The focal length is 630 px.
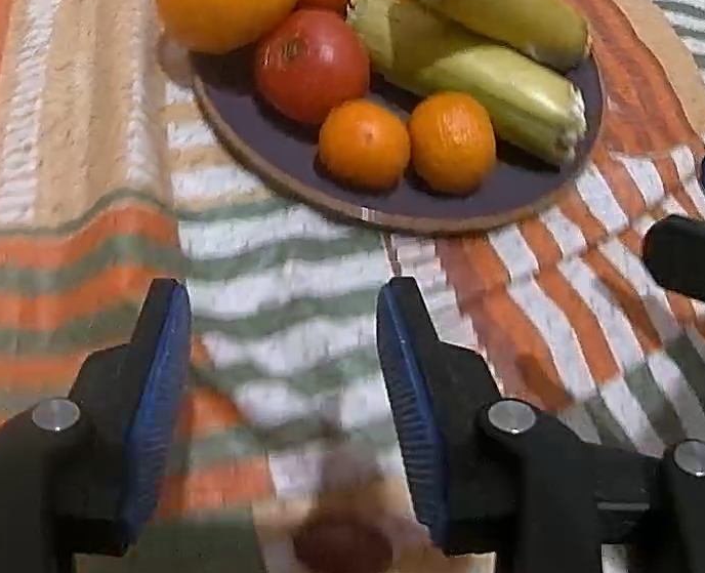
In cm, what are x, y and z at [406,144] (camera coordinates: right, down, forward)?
(2.0, -5.2, 23.0)

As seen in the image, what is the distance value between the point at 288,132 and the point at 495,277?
99 mm

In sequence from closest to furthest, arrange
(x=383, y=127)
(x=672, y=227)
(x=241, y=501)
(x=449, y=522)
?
(x=449, y=522), (x=672, y=227), (x=241, y=501), (x=383, y=127)

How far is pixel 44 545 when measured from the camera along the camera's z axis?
0.196ft

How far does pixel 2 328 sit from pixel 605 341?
216 millimetres

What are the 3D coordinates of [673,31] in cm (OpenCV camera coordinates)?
(20.5, -14.5, 33.2)

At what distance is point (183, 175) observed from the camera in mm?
235

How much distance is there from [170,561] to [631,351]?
175mm

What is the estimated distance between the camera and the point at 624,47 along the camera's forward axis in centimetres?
31.4

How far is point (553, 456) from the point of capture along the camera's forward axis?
7.8 centimetres

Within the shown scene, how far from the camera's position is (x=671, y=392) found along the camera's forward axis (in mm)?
222

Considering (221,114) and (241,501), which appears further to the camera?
(221,114)

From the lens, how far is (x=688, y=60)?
0.321 metres

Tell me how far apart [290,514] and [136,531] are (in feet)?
0.374

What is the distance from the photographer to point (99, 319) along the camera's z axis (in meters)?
0.196

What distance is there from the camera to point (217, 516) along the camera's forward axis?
0.179 m

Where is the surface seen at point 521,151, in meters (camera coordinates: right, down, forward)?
(0.074, -0.056, 0.263)

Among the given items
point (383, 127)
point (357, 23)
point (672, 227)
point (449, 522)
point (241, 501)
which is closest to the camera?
point (449, 522)

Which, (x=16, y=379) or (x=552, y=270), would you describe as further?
(x=552, y=270)

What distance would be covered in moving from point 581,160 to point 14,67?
0.850 ft

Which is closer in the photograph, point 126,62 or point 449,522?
point 449,522

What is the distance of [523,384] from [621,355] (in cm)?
4.4

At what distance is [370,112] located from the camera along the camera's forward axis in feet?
0.735
